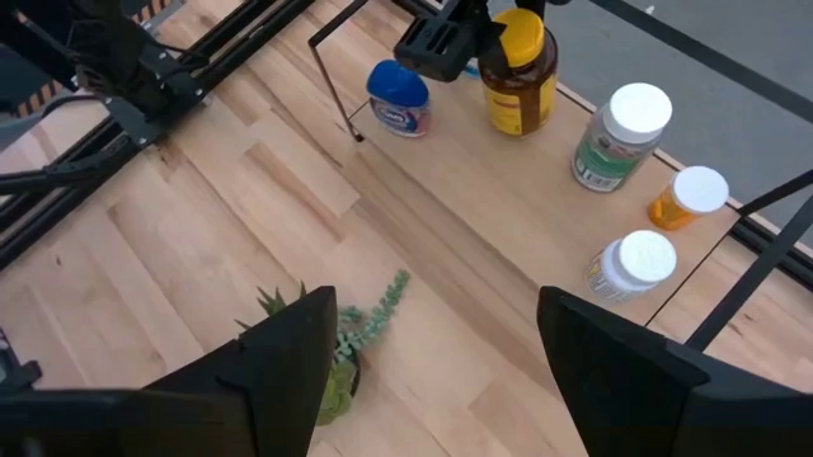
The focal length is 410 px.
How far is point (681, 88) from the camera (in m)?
1.38
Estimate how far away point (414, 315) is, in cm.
48.2
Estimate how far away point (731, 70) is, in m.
1.37
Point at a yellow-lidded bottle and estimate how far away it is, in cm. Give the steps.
Pixel: (521, 94)
Edges: (479, 69), (555, 74)
Span in pixels = sqrt((555 - 479)^2 + (74 - 69)^2) = 76 px
Real span: about 7.0 cm
Distance = focal length * real span / span in pixels = 410 * 7.0 / 76 = 37.8 cm
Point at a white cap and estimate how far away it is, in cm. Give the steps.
Pixel: (637, 116)
Edges: (622, 140), (653, 86)
Span in pixels = sqrt((653 - 622)^2 + (140 - 86)^2) = 62 px
Real span: about 5.3 cm
Distance = focal length * real span / span in pixels = 410 * 5.3 / 62 = 35.0 cm
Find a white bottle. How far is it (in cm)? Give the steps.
Pixel: (637, 262)
Edges: (618, 240), (643, 291)
Span in pixels = sqrt((643 - 618)^2 + (291 - 240)^2) = 57 px
Real span: about 4.9 cm
Distance = focal length * real span / span in pixels = 410 * 4.9 / 57 = 35.2 cm
